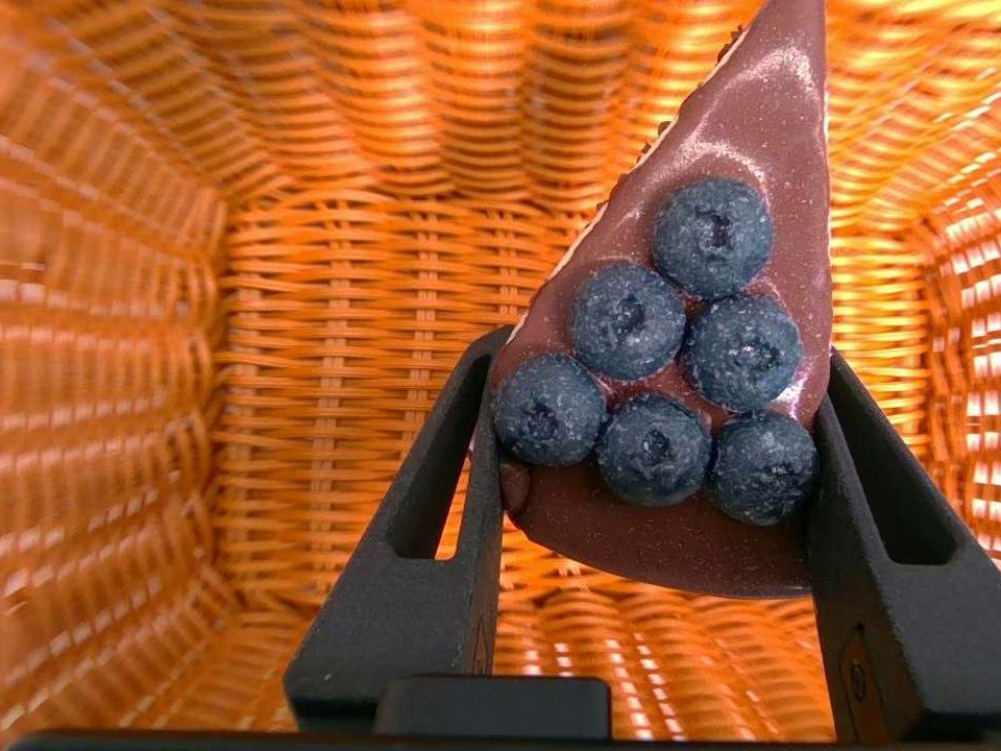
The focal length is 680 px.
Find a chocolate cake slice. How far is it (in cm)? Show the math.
Position in the image: (678, 321)
Edge pixels: (551, 278), (830, 303)
Span in pixels = sqrt((830 - 551)^2 + (303 - 278)^2) = 280 px
Actual span ≈ 3.9 cm
Distance from the camera = focal length * actual span / span in pixels = 680 * 3.9 / 280 = 9.5 cm
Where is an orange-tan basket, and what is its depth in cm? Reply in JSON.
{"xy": [257, 191], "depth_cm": 19.2}
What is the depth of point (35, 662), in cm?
13.3
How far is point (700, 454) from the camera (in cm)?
9.0
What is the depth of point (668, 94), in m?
0.171
